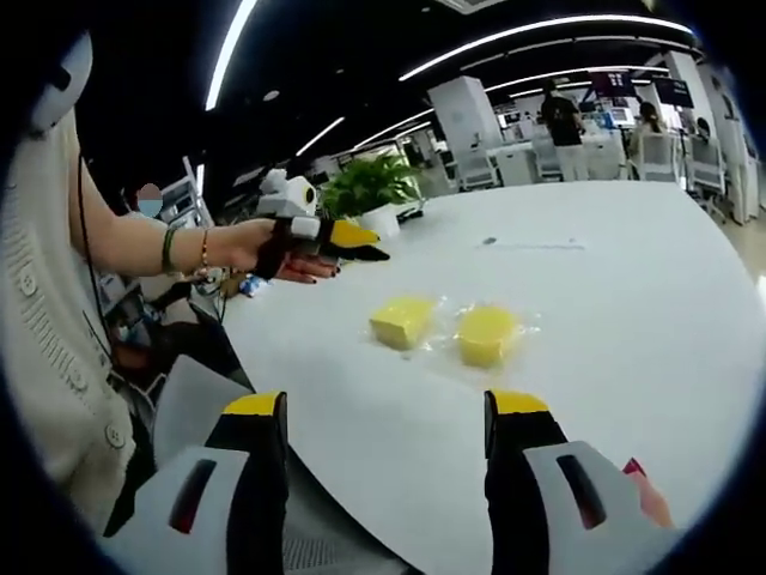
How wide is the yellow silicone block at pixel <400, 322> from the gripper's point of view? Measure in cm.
The yellow silicone block at pixel <400, 322>: about 9.0 cm.

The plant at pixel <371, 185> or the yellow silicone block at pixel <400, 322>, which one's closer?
The yellow silicone block.

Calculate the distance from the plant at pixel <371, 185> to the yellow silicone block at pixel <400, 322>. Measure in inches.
~23.9 in

